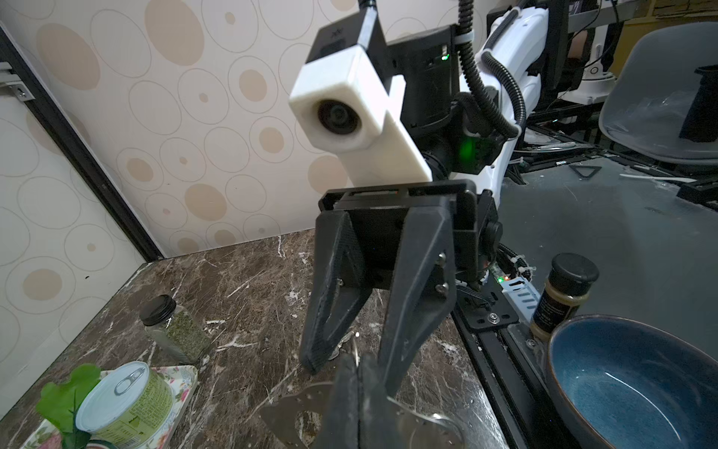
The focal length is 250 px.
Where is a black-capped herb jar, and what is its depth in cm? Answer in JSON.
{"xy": [175, 334], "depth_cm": 36.5}
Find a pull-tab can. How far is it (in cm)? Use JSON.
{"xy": [124, 397], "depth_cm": 30.2}
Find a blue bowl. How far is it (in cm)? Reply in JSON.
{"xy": [640, 388], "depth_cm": 25.8}
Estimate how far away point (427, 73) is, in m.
0.17
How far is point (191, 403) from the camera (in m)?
0.35
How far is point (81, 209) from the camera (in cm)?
57.7
